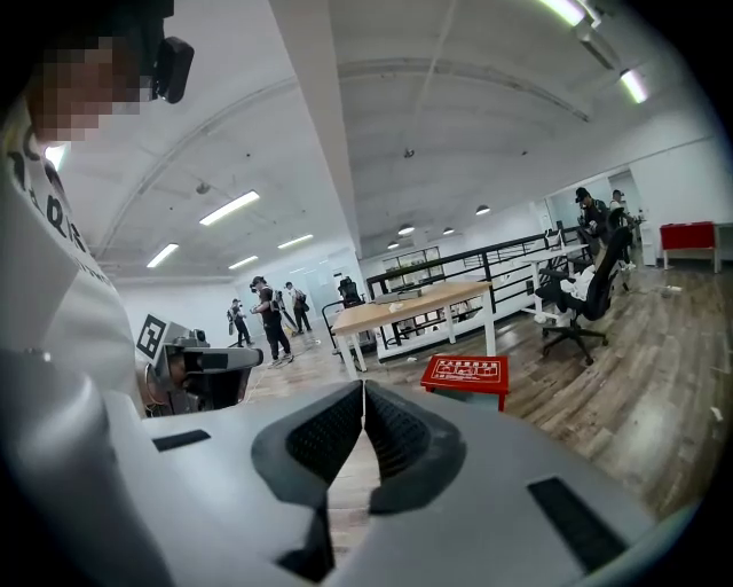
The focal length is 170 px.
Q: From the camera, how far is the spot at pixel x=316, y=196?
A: 4.3 meters
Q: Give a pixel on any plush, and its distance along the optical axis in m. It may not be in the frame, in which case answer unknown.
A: unknown
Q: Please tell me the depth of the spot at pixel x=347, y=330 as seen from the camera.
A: 1.1 meters
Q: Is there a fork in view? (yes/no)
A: No
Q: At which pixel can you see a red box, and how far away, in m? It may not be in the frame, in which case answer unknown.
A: x=467, y=373, 0.6 meters
